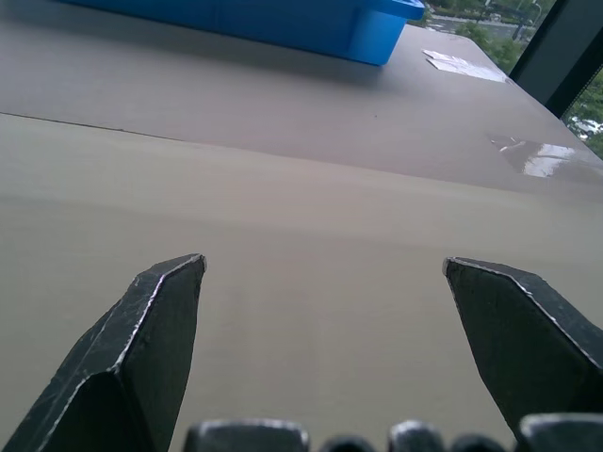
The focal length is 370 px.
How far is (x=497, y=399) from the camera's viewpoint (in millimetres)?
77

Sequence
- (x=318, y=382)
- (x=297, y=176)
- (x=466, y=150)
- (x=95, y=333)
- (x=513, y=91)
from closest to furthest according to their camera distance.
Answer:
(x=95, y=333) → (x=318, y=382) → (x=297, y=176) → (x=466, y=150) → (x=513, y=91)

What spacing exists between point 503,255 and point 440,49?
1.253 feet

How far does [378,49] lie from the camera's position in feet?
1.15

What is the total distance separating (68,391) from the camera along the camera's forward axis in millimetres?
54

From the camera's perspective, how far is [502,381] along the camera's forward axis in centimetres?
7.6

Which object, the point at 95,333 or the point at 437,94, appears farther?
the point at 437,94

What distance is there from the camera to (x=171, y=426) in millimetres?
71

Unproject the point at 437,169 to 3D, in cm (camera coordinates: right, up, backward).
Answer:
(9.0, 3.6, -23.6)

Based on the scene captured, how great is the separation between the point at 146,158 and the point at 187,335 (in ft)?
0.39

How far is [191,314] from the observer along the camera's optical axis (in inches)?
3.41

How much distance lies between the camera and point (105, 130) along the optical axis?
0.19m

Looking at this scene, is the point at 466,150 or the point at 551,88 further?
the point at 551,88

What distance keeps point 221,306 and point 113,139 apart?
115 mm

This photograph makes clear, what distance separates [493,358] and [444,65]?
41.6cm

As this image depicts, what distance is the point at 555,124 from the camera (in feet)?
1.22

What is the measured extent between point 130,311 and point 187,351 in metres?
0.02

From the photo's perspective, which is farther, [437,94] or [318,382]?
[437,94]

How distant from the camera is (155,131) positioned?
0.19 meters

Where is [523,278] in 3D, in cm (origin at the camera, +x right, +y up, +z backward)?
(4.6, -1.1, -7.5)

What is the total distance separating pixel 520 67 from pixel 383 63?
0.72 metres

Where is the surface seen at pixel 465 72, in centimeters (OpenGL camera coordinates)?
(19.3, 17.6, -42.1)

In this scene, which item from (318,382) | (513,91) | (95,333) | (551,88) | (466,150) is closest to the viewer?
(95,333)
